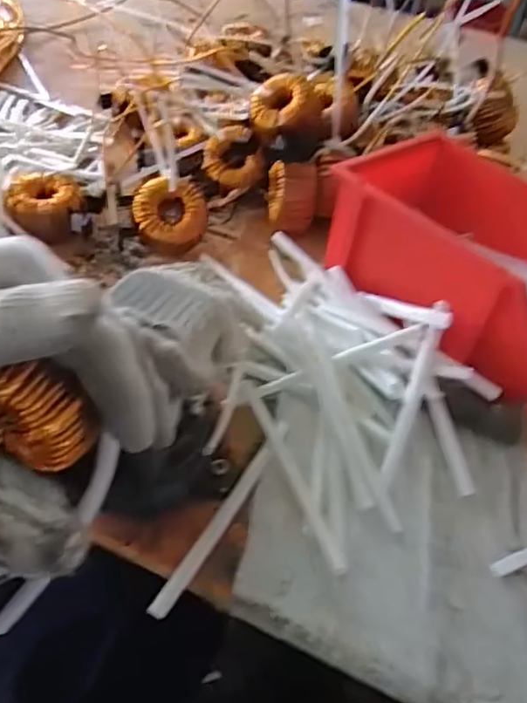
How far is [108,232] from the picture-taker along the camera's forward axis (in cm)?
62.5

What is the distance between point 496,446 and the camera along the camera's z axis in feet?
1.55

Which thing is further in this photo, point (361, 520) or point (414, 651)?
point (361, 520)

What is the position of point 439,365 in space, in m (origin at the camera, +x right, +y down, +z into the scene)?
(0.135, 0.011, 0.465)

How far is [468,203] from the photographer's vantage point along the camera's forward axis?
53.9cm

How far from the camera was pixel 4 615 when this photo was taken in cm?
30.0

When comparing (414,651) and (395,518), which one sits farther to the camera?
(395,518)

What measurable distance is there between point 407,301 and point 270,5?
974mm

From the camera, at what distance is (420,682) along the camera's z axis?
344mm

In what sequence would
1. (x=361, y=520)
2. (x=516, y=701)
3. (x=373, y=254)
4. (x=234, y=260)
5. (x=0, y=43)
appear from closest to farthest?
(x=516, y=701) < (x=361, y=520) < (x=373, y=254) < (x=234, y=260) < (x=0, y=43)

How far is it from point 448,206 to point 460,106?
0.27 m

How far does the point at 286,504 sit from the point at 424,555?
0.316ft

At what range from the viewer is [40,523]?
256 mm

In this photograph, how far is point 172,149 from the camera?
0.68 m

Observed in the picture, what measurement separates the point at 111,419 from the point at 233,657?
3.185 feet

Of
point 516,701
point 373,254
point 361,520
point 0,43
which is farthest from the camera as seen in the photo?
point 0,43

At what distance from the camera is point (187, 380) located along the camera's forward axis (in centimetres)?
31.1

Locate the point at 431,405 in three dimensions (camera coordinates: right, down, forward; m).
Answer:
(0.127, 0.041, 0.459)

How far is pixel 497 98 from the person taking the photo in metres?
0.73

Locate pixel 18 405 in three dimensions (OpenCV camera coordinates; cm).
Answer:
(-10.2, 2.2, 25.0)

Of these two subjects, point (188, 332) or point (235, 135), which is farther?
point (235, 135)

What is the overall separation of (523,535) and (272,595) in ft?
0.60

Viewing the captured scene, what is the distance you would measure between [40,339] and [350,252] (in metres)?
0.38
